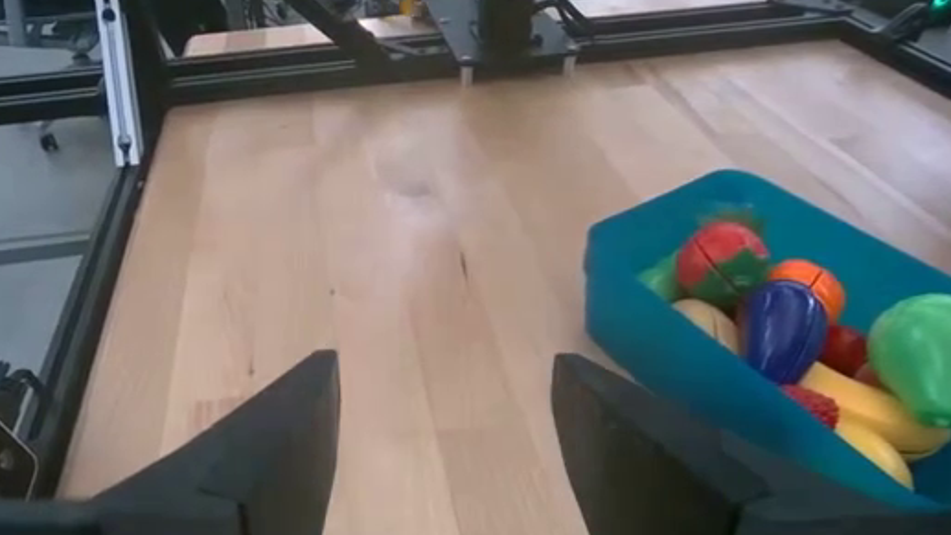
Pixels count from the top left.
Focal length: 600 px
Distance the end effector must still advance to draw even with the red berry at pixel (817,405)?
12.6 cm
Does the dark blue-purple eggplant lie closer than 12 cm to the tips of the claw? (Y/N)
N
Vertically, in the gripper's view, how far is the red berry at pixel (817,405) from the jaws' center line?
Down by 8.2 cm
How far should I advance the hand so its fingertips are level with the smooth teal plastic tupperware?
16.6 cm
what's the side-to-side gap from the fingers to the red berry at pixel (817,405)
Right by 17.0 cm
